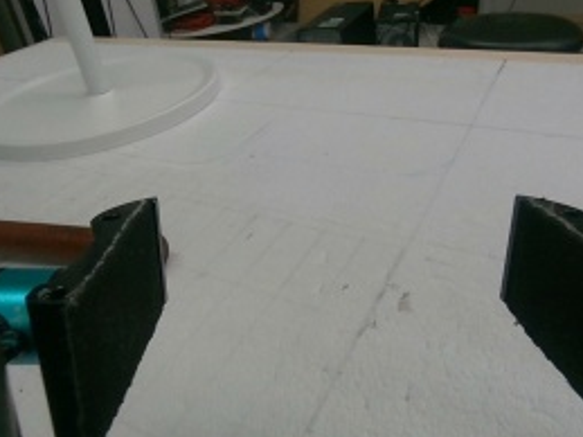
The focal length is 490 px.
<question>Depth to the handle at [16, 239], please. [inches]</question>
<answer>Somewhere near 9.2 in.</answer>
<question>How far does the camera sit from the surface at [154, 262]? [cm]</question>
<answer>Somewhere near 10.3 cm.</answer>
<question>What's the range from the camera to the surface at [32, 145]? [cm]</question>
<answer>Depth: 33.7 cm.</answer>
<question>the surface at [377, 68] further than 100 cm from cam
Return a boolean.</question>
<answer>False</answer>
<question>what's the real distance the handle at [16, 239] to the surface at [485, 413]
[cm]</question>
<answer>approx 21.4 cm</answer>
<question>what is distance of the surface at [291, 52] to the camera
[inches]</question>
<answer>18.9 in from the camera.</answer>
